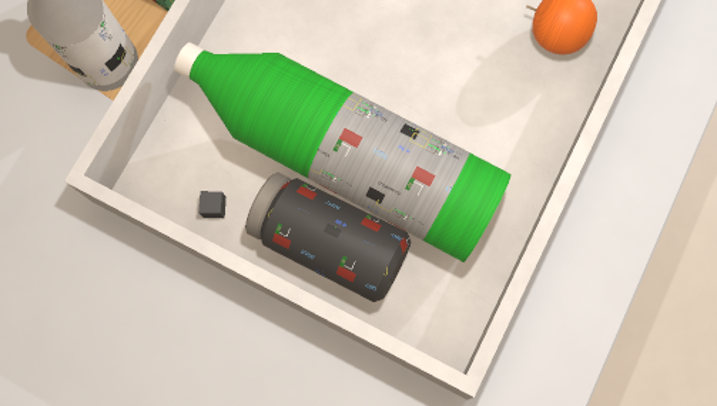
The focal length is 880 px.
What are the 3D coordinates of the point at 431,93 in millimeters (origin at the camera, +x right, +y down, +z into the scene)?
(71, -107, 860)

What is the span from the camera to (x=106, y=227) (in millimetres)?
844

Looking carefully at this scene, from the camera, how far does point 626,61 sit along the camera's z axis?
782 mm

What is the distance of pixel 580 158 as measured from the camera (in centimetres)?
76.3

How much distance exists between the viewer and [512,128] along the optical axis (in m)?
0.847

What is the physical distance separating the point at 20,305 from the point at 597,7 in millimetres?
629

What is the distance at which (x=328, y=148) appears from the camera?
748 millimetres

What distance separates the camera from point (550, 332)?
80.3 centimetres

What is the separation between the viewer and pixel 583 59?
33.91 inches

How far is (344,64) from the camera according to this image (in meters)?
0.871

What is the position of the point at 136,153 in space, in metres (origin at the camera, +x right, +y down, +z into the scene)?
(-0.219, -0.049, 0.858)

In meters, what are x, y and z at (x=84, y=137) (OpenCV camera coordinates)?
(-0.273, -0.065, 0.867)

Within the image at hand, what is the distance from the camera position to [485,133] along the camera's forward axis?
2.780 ft
